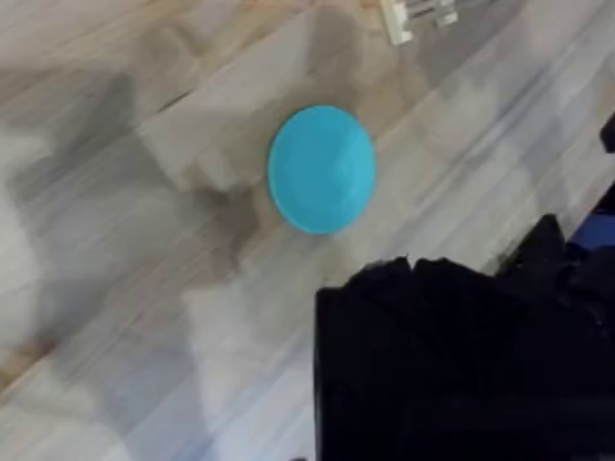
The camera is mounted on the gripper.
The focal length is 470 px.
- Compute the depth of point <352, 200> in camera coordinates. (in cm) No need to be exact.
- 45 centimetres
- Compute the depth of point <496, 45> in camera coordinates. (in cm) No need to be exact.
- 54 centimetres
- Compute the depth of point <533, 246> in camera coordinates. (in cm) No need to be exact.
- 60 centimetres
- Compute the depth of point <73, 19> in camera coordinates. (in cm) No need to be exact.
- 32 centimetres
- Compute the depth of point <300, 366> in camera coordinates. (in cm) No need to be exact.
- 45 centimetres
- Compute the depth of point <165, 252> in camera coordinates. (in cm) No need to be exact.
- 37 centimetres
- How far does the camera sit from point <335, 119> in cm? No need to be exact.
- 43 centimetres
